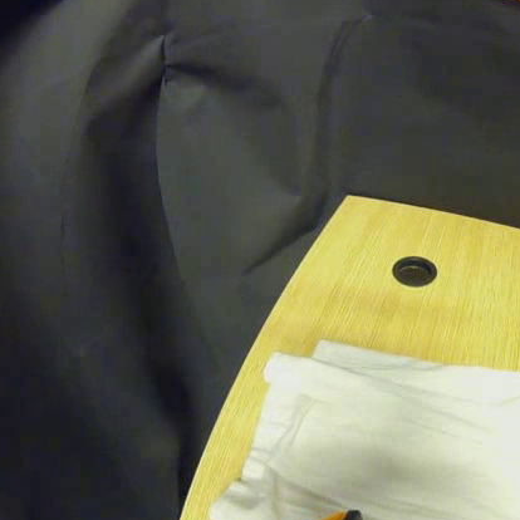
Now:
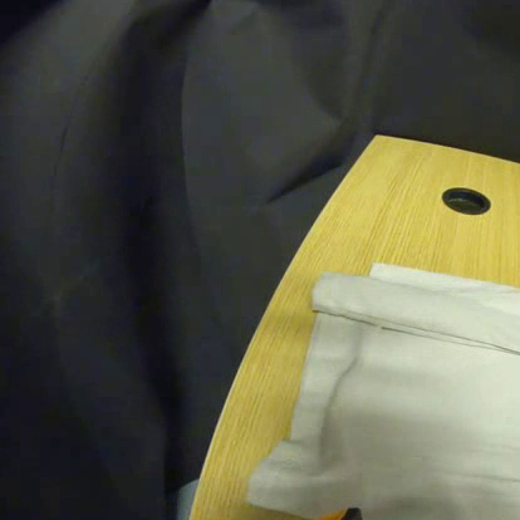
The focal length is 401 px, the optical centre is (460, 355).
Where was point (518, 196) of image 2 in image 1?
[468, 262]
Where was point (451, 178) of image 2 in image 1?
[406, 246]
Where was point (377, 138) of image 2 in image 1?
[347, 199]
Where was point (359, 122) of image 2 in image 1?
[327, 186]
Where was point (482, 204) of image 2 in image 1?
[431, 272]
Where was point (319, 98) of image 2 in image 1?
[280, 177]
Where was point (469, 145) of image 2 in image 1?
[433, 203]
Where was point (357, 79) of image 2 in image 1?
[314, 154]
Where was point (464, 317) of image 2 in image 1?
[381, 394]
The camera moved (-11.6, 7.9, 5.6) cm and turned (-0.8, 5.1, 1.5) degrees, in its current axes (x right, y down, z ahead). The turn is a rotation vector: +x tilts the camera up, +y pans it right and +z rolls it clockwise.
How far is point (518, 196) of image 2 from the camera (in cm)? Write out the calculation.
Same point in image 1: (468, 262)
Lens distortion: too large to triangulate
Depth ≈ 49.7 cm
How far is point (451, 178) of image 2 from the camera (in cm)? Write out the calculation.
Same point in image 1: (406, 246)
Lens distortion: too large to triangulate
Depth ≈ 48.9 cm
